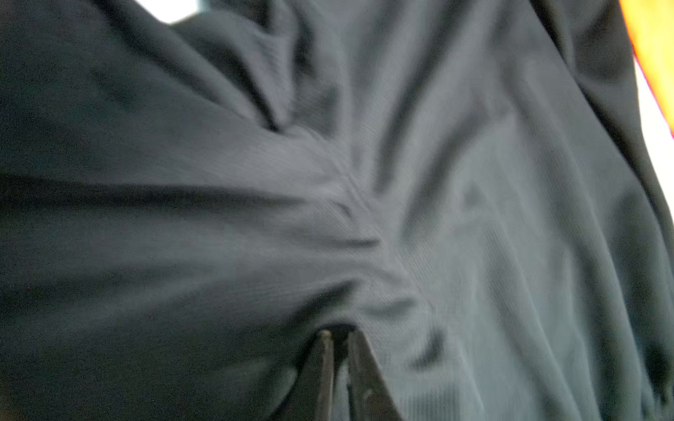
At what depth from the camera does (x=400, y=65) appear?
107mm

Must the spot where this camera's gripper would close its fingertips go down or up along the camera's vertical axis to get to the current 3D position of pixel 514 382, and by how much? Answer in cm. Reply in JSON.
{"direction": "down", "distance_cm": 3.2}

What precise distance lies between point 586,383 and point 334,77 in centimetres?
21.0

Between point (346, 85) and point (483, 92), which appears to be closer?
point (346, 85)

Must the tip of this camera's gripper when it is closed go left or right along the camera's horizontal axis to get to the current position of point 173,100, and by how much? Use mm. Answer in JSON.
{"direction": "left", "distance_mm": 52}

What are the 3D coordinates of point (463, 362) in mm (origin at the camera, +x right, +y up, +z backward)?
(59, -66, -109)

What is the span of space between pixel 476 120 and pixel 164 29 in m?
0.135

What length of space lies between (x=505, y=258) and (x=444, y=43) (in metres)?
0.105

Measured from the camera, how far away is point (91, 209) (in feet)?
0.230

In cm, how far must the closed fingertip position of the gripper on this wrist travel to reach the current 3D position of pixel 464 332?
6.2

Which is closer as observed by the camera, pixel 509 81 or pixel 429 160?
pixel 429 160

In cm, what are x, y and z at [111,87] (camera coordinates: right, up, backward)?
(-7.1, 3.6, -7.4)

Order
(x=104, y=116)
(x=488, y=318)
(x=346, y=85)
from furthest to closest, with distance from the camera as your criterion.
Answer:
1. (x=488, y=318)
2. (x=346, y=85)
3. (x=104, y=116)

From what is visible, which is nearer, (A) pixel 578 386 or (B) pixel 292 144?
(B) pixel 292 144

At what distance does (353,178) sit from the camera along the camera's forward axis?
0.315 ft

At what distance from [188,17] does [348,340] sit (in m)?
0.122

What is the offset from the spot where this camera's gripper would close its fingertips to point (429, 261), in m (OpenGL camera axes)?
(0.041, 0.029, -0.011)

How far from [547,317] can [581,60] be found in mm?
157

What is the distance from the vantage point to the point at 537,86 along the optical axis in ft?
0.448

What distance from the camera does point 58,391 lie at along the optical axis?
0.212ft

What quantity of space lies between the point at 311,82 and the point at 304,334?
8.8 cm

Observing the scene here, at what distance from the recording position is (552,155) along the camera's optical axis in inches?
5.34

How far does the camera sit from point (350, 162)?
96 millimetres

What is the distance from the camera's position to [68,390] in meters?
0.065

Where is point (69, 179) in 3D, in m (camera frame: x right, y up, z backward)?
(-0.076, 0.008, -0.067)

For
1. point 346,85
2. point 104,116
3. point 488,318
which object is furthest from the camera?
point 488,318

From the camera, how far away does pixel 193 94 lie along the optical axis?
0.254 feet
